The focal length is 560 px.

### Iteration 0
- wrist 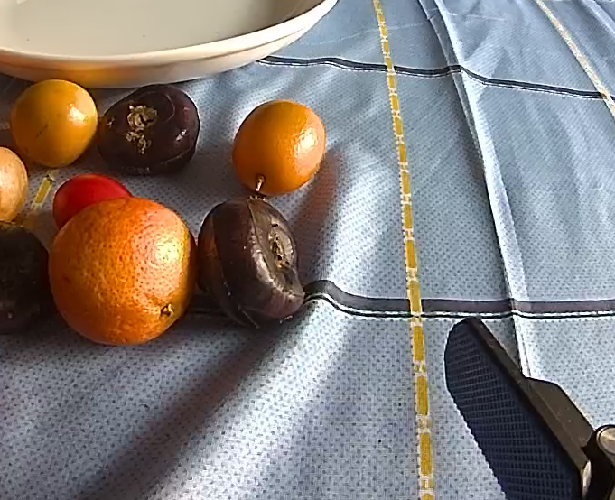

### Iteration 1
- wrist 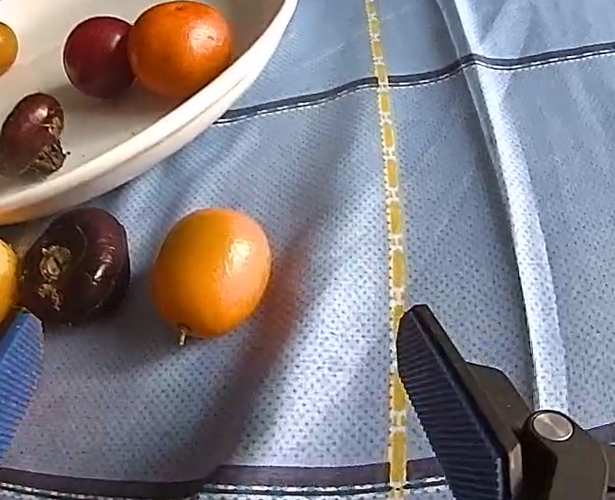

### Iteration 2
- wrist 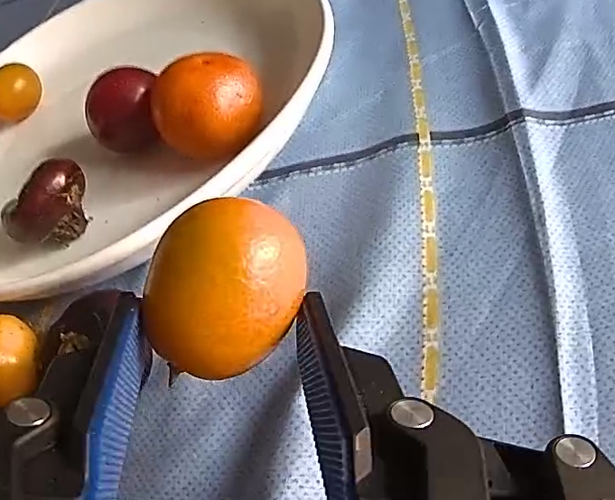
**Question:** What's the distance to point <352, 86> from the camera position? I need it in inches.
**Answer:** About 10 inches

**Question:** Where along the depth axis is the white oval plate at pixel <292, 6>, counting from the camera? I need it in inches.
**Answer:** About 11 inches

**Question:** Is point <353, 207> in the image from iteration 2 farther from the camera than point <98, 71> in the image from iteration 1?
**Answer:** No

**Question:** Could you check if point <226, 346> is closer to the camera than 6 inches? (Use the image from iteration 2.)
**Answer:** Yes

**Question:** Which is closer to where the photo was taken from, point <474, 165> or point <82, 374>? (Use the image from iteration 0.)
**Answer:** Point <82, 374>

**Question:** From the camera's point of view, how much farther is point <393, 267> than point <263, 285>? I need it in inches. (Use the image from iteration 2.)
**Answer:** About 3 inches

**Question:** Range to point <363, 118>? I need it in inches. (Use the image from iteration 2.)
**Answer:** About 9 inches

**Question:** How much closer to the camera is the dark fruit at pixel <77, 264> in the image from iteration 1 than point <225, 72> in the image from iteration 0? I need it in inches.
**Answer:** 4 inches

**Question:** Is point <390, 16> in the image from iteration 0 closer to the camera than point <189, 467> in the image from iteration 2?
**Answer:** No

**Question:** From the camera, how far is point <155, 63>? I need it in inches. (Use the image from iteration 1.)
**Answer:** About 9 inches

